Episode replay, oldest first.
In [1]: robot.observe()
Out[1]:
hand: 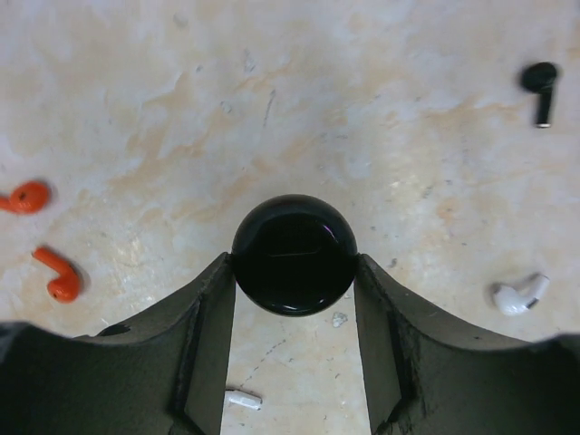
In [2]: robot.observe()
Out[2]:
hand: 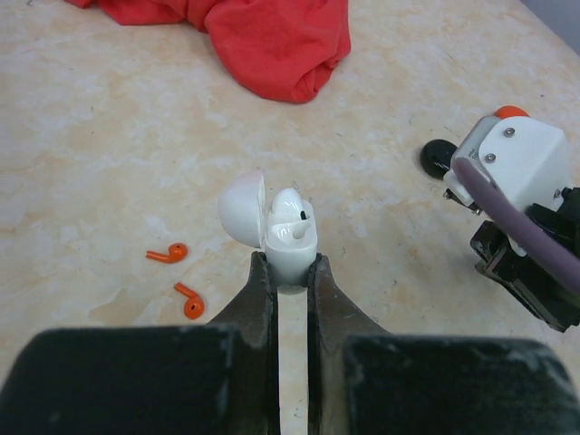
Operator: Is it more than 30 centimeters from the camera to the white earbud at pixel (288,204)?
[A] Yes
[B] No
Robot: B
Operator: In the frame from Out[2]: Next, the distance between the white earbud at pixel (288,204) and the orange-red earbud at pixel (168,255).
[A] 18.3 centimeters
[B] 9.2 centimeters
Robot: A
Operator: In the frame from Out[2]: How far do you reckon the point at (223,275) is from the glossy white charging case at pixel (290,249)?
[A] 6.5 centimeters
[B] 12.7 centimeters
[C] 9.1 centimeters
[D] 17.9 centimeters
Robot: D
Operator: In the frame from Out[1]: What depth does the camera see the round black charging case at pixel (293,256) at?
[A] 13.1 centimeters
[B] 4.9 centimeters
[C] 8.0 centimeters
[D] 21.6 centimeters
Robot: A
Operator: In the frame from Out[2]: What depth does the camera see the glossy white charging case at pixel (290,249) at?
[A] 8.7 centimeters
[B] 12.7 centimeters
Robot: B
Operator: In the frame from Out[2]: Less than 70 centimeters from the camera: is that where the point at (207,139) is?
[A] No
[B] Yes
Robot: B
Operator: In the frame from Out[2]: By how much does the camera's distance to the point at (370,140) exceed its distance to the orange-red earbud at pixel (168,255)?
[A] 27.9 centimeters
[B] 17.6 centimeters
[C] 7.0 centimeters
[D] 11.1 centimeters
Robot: D
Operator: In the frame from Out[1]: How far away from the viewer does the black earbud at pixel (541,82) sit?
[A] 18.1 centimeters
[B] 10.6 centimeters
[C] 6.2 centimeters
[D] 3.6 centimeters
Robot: A
